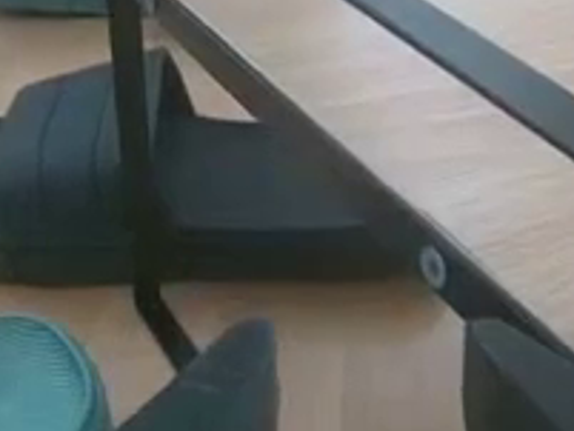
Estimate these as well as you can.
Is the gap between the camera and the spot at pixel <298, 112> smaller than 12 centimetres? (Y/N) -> N.
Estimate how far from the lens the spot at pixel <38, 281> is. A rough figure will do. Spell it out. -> Thirty-seven centimetres.
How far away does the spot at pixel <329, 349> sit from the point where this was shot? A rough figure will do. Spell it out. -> Thirty-four centimetres.
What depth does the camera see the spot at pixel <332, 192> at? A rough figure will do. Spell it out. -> Nineteen centimetres.
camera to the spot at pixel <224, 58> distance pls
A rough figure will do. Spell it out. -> Twenty-two centimetres.
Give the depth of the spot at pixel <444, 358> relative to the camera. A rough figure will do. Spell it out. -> Thirty-four centimetres.
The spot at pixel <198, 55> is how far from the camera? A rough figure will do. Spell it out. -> Twenty-three centimetres.
